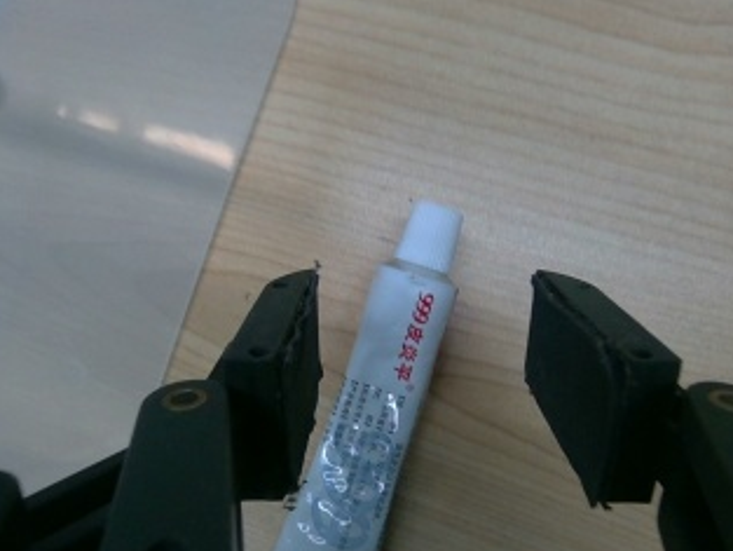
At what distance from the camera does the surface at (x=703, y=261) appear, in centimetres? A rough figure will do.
around 14cm

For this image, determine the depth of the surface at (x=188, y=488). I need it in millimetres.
around 53mm

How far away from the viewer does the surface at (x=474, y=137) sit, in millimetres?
around 144mm

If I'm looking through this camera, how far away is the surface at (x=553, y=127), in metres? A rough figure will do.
around 0.14m

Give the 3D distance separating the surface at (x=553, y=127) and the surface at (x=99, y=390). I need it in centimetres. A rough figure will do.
around 15cm

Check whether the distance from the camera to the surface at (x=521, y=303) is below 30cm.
yes

